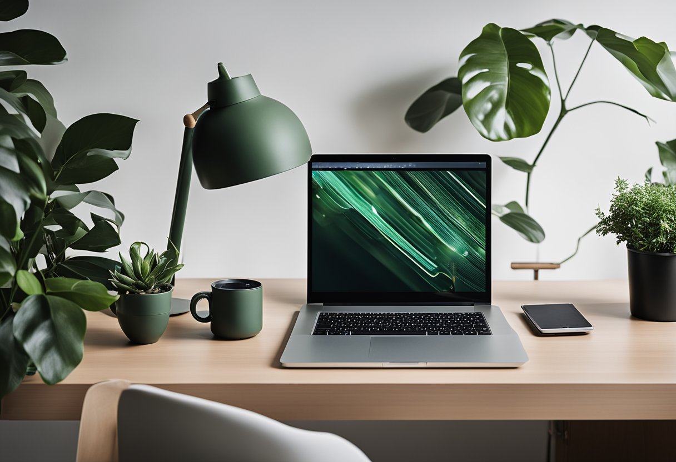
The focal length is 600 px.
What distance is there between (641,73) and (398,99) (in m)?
0.56

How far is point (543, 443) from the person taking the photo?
1661 millimetres

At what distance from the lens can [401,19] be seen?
1.52 meters

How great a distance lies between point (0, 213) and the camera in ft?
2.58

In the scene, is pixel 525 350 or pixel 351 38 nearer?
pixel 525 350

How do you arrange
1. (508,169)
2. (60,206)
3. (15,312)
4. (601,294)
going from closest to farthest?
1. (15,312)
2. (60,206)
3. (601,294)
4. (508,169)

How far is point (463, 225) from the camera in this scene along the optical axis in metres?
1.23

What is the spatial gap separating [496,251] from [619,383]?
0.78 m

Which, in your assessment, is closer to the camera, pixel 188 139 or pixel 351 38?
pixel 188 139

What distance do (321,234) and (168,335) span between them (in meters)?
0.37

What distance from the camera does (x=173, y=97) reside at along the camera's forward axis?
5.09ft

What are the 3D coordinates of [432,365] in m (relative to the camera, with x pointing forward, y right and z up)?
(0.91, 0.14, -0.20)

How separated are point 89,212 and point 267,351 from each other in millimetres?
847

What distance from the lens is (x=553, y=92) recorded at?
1.54m

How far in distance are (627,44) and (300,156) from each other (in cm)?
74

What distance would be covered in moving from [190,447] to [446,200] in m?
0.76

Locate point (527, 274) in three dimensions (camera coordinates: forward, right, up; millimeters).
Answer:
(1651, 522, -118)

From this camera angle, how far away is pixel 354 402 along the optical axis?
872 mm

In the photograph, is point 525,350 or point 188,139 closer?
point 525,350

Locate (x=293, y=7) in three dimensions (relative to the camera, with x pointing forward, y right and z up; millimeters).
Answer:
(1514, -111, 564)

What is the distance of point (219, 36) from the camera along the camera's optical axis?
5.01ft

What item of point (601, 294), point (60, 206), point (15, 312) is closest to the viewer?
point (15, 312)

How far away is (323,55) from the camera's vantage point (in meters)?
1.54
